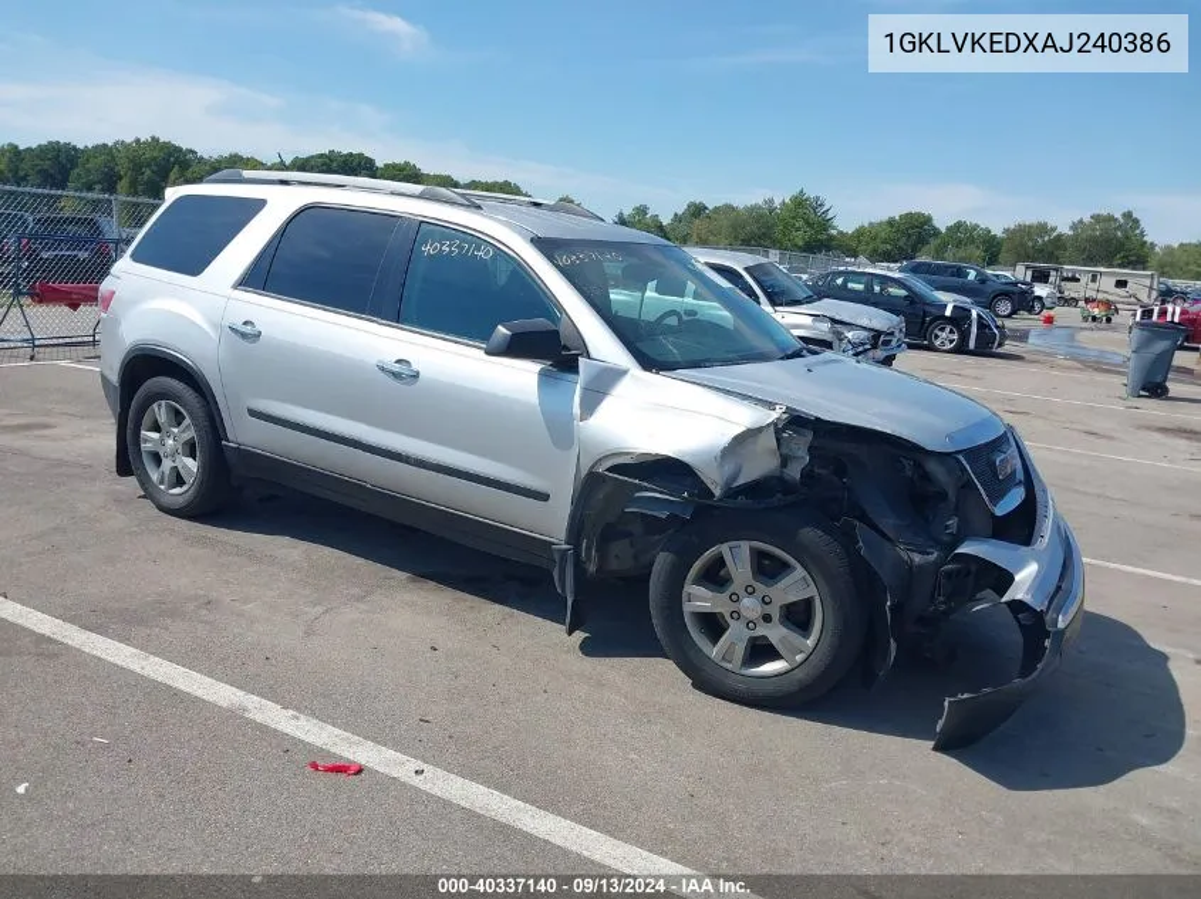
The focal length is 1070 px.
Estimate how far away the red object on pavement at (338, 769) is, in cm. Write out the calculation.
Edge pixels: (307, 767), (363, 770)
Physical span ≈ 19.0 cm
Span in the image = √((363 − 307)² + (770 − 767)²) = 56 px
Depth = focal length × physical span ÷ span in the image = 1070 × 19.0 ÷ 56 = 363.0 cm
